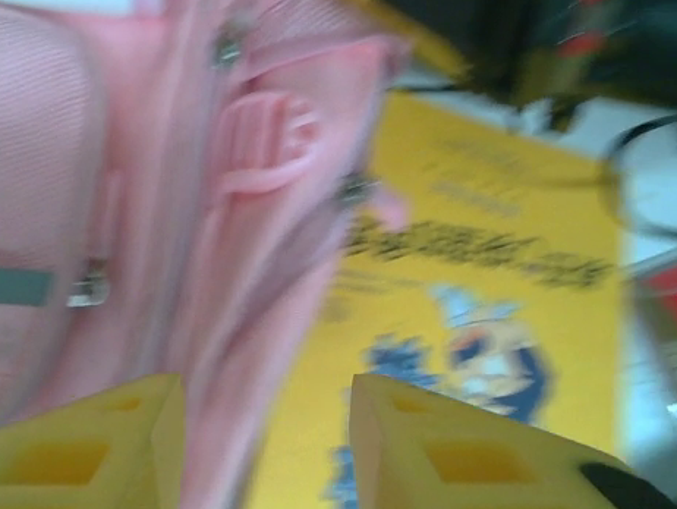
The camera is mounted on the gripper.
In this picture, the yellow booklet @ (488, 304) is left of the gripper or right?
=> Right.
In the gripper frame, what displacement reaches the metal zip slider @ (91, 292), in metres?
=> 0.058 metres left / 0.044 metres down / 0.088 metres forward.
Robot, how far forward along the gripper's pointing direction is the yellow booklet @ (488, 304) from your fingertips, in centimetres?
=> About 12.3 centimetres.
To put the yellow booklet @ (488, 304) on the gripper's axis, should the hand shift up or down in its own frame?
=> Down.
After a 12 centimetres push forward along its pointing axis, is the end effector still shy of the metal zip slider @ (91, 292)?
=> No.
